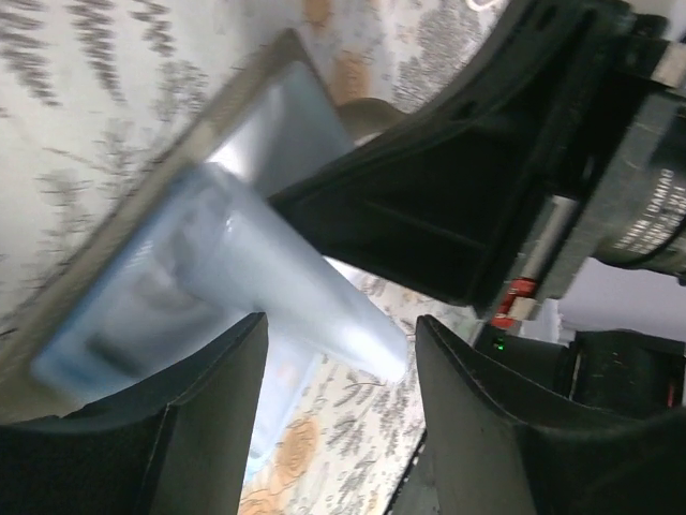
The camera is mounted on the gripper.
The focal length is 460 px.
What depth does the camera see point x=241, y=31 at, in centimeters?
16 centimeters.
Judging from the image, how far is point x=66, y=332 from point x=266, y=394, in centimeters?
8 centimeters.
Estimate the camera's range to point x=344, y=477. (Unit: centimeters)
25 centimeters.
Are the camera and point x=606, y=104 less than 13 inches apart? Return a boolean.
True
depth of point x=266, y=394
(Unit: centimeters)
17 centimeters.
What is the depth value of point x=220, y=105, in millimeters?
159 millimeters.
